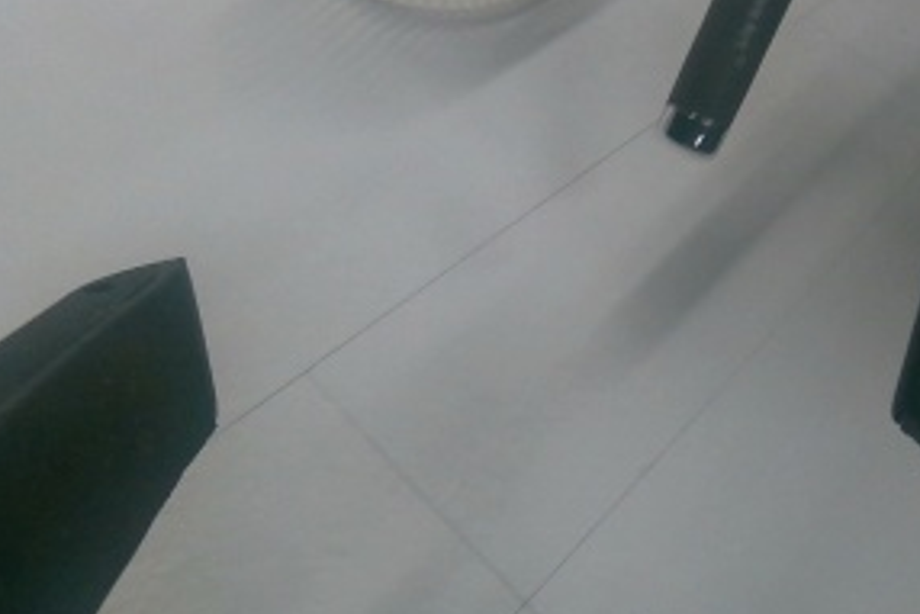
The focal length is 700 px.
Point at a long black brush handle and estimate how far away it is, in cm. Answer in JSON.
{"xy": [709, 62], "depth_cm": 17.9}
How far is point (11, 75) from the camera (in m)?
0.247
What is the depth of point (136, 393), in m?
0.072
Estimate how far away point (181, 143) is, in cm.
24.5
